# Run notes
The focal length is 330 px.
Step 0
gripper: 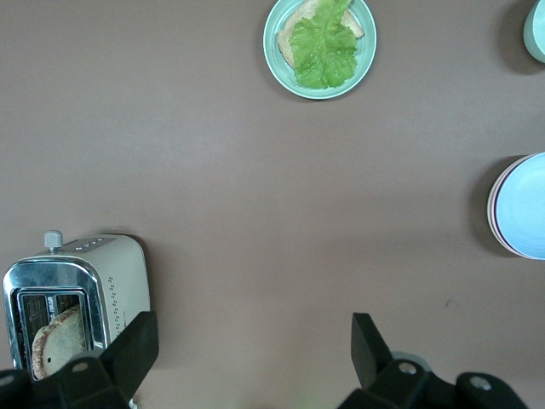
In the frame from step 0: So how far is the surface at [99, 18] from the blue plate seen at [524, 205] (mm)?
865

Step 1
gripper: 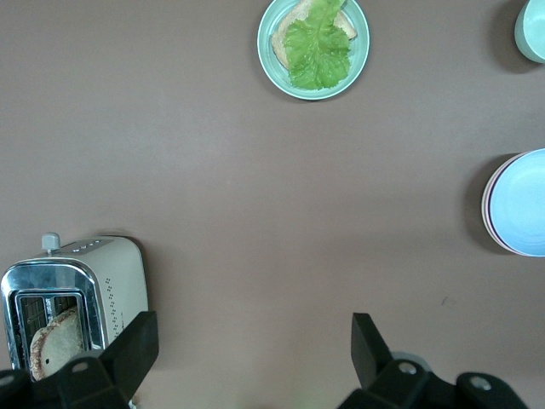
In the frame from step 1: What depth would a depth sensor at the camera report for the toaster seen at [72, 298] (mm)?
540

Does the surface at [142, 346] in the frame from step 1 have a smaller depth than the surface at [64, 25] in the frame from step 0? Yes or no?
yes

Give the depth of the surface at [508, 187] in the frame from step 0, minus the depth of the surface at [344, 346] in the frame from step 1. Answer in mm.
-99

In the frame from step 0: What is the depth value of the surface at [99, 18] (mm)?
610

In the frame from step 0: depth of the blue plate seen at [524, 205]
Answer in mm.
606

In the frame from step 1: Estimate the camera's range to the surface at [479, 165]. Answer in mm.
634

